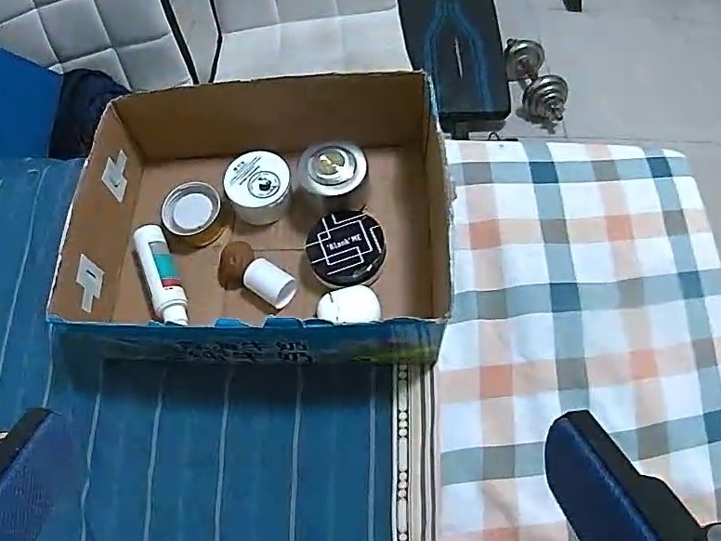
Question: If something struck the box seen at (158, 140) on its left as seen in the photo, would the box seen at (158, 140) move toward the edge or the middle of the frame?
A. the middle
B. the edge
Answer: A

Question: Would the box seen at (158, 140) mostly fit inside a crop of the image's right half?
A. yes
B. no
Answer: B

